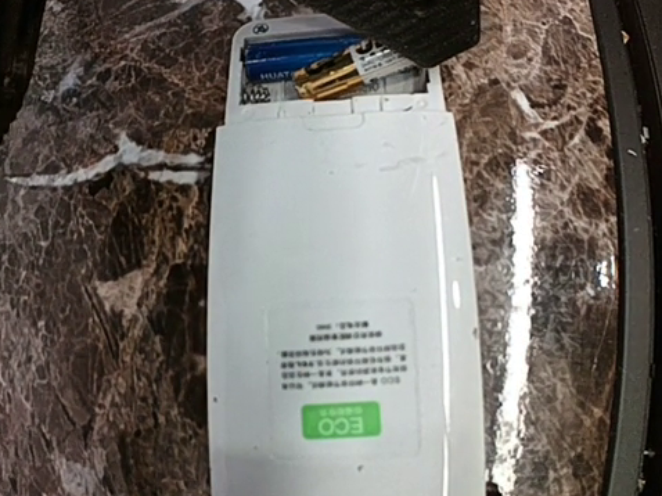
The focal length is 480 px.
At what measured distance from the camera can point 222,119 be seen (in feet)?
0.41

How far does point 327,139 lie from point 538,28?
3.15 inches

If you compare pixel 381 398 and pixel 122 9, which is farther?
pixel 122 9

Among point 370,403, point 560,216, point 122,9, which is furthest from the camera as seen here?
point 122,9

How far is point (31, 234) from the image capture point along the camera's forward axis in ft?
0.40

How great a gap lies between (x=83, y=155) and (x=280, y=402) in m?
0.10

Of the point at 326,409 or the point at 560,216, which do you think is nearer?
the point at 326,409

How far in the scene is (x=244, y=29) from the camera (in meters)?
0.12

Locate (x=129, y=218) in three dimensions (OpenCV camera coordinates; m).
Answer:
(-0.054, -0.008, 0.120)

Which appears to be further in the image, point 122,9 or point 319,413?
point 122,9

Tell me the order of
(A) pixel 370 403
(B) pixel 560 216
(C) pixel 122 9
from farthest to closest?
(C) pixel 122 9 → (B) pixel 560 216 → (A) pixel 370 403

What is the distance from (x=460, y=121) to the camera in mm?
118

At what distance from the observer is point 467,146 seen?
0.381 feet

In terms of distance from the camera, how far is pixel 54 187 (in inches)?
4.95

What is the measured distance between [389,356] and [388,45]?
6.2 centimetres

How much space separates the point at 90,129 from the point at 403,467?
126 mm

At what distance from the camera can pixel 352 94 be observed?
11.1 cm

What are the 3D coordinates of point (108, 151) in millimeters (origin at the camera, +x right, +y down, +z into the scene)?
(-65, -28, 127)

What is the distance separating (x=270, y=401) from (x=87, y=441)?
5.8cm

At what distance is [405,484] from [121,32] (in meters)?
0.16

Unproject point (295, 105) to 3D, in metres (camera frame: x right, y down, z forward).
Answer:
(-0.008, -0.032, 0.105)

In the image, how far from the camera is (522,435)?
9.6 centimetres

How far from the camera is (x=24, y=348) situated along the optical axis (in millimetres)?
113
